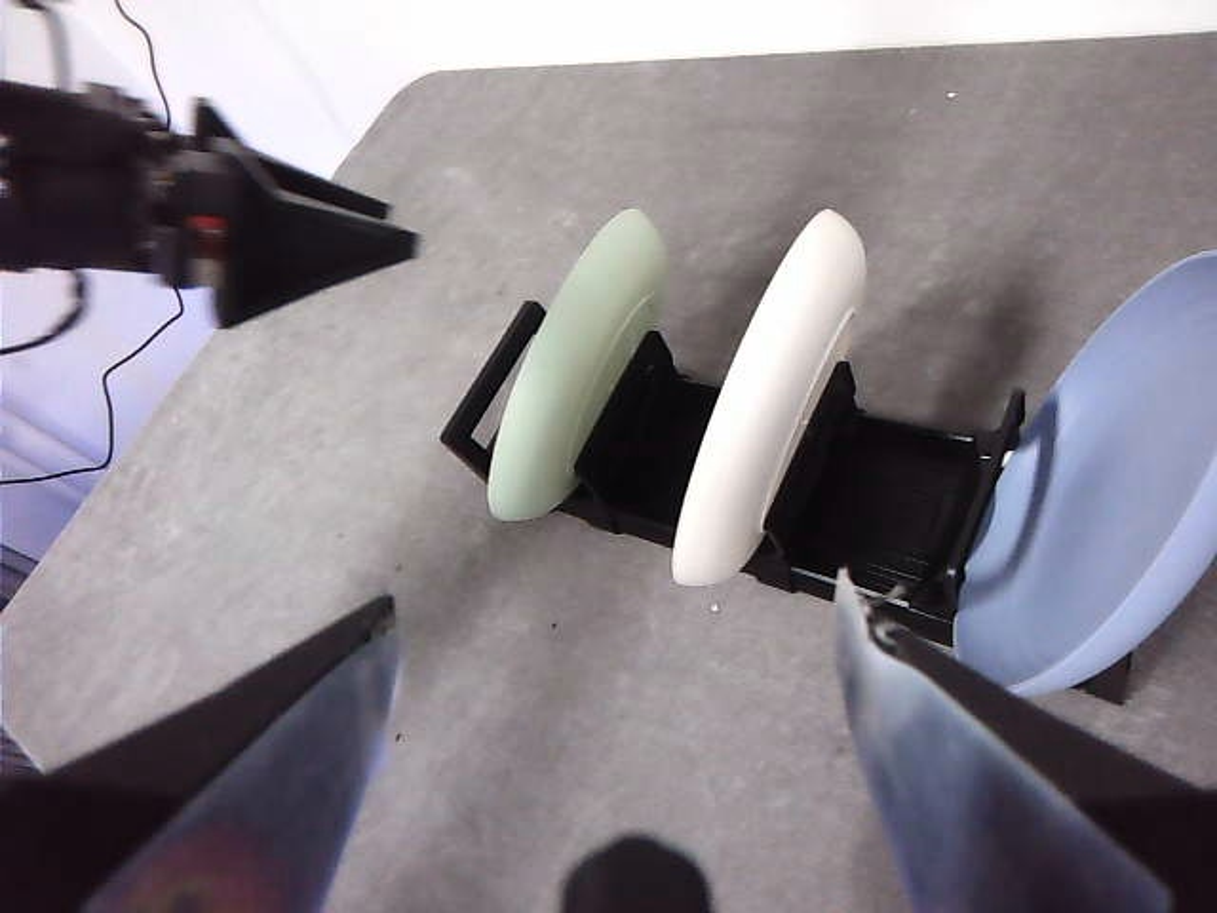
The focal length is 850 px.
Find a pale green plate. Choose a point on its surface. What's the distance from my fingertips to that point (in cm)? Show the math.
Where the fingertips would meet: pixel (622, 619), depth: about 13.4 cm
Pale green plate: pixel (605, 305), depth: about 43.7 cm
Ahead = object depth - fingertip depth = 43.7 - 13.4 = 30.3 cm
Right of the fingertips: about -0.9 cm
Down from the fingertips: about -10.2 cm
Straight-line distance = sqrt(ahead^2 + right^2 + down^2) = sqrt(30.3^2 + (-0.9)^2 + (-10.2)^2) = 32.0 cm
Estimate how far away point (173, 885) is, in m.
0.07
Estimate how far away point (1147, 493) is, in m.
0.34
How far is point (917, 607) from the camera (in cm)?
43.2
